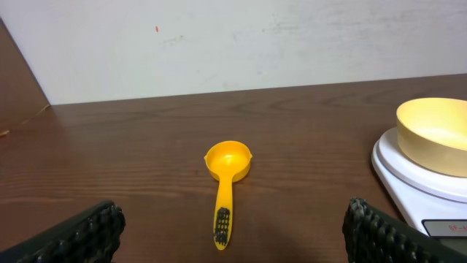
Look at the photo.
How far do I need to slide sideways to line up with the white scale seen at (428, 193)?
right: 8.4 in
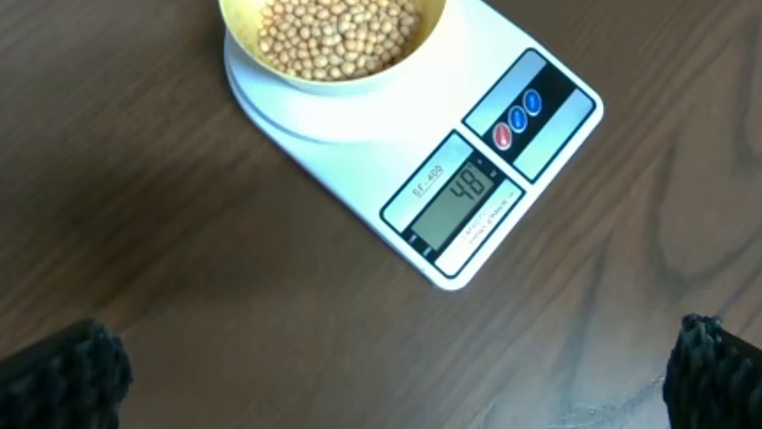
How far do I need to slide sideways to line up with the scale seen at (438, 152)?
right: 0.8 in
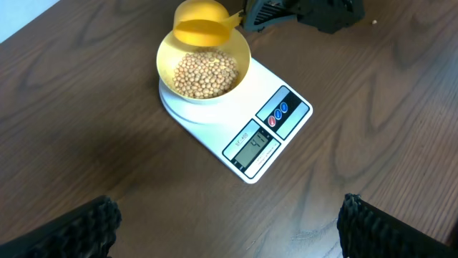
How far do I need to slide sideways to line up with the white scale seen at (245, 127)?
right: 0.8 in
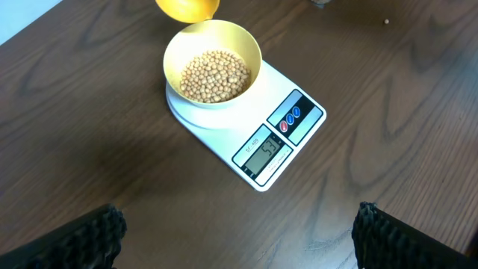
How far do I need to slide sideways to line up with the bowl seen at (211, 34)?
left: 1.5 in
